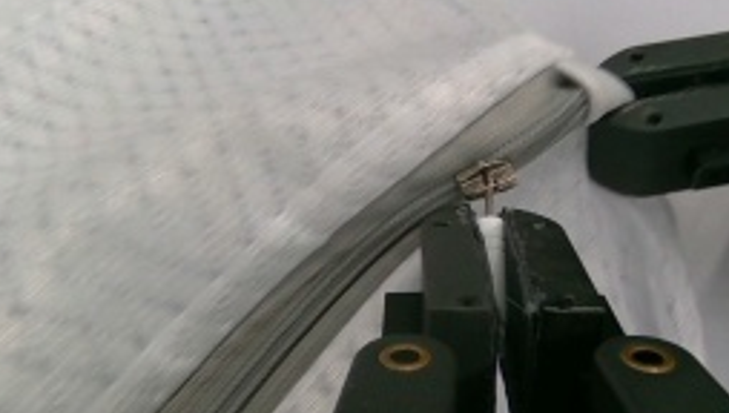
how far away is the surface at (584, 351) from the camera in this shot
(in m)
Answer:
0.07 meters
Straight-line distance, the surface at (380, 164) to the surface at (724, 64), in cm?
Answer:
8 centimeters
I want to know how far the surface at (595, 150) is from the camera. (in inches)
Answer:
5 inches
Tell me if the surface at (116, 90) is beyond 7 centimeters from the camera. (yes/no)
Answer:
yes
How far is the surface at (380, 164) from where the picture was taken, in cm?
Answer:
11 centimeters
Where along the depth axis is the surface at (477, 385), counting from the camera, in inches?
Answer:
3 inches
